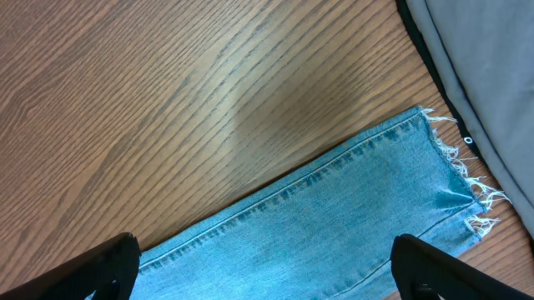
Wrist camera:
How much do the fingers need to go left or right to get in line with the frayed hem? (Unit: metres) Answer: 0.230 meters right
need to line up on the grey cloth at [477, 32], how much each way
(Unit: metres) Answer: 0.182 meters right / 0.067 meters up
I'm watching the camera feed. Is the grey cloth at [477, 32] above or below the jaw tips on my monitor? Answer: Above
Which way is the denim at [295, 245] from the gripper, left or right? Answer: Right
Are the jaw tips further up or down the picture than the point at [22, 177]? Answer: Down
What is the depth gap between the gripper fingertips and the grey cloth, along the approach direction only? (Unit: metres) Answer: 0.181 meters
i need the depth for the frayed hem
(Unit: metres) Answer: 0.276 meters
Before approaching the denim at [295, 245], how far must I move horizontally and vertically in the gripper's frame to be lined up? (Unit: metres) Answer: 0.033 meters right / 0.151 meters down
